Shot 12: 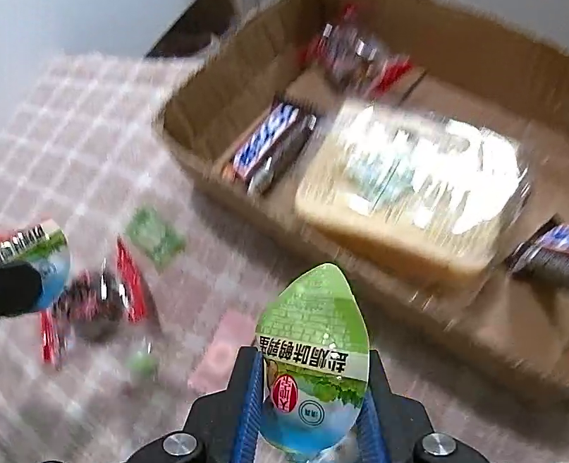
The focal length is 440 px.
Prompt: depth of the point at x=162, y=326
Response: 24.5 centimeters

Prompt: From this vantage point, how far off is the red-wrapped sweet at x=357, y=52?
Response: 25.6 centimeters

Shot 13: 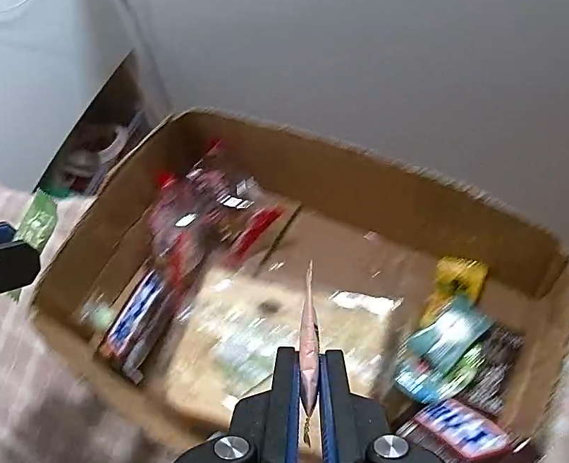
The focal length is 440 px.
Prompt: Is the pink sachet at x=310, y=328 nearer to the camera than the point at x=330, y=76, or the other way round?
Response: The pink sachet at x=310, y=328

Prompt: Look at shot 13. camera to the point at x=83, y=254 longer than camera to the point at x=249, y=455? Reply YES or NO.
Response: YES

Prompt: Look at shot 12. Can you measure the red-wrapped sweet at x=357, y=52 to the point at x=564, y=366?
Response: 21.7 centimeters

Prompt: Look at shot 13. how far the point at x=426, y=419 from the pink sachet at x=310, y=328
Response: 9.2 centimeters

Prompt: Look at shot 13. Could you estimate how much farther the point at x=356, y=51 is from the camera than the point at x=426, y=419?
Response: 43.2 centimeters

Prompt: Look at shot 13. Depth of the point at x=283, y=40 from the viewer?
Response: 62.9 centimeters

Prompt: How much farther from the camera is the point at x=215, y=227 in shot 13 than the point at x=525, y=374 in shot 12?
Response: 12.1 centimeters

